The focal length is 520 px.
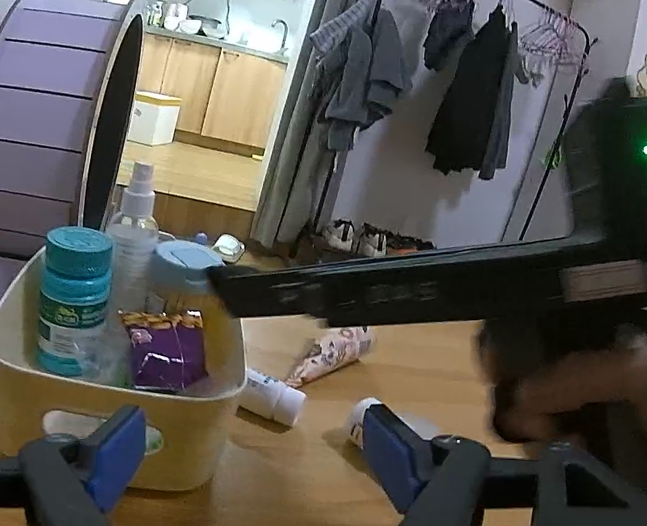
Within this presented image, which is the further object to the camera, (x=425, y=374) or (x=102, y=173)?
(x=102, y=173)

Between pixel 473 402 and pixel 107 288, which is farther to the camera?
pixel 473 402

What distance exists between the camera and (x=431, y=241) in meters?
2.428

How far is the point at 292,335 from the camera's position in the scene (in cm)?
46.7

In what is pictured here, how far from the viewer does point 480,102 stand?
179.2 cm

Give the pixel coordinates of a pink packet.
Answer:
(330, 352)

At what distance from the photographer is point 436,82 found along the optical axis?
2165 millimetres

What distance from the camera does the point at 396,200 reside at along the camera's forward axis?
232.1 centimetres

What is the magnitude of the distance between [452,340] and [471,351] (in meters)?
0.027

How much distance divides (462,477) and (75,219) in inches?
42.02

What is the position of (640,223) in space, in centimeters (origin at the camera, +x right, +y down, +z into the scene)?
(11.2, -1.5, 15.5)

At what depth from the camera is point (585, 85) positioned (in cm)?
207.1

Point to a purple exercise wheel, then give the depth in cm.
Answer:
[41,122], 91.0 cm

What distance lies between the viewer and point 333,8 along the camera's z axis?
192.7 centimetres

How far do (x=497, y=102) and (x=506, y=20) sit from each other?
0.398m

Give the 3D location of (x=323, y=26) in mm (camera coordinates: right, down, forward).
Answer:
(20, -899, 1812)

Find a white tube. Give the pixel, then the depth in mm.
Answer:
[275,394], 329 mm

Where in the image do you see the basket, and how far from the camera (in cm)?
[96,390], 20.5 cm

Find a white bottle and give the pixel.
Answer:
(361, 418)

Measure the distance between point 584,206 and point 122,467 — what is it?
0.188 meters

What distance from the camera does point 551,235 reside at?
2.193 meters

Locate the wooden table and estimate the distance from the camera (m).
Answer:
[261,507], 0.260 m

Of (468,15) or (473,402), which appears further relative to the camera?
(468,15)
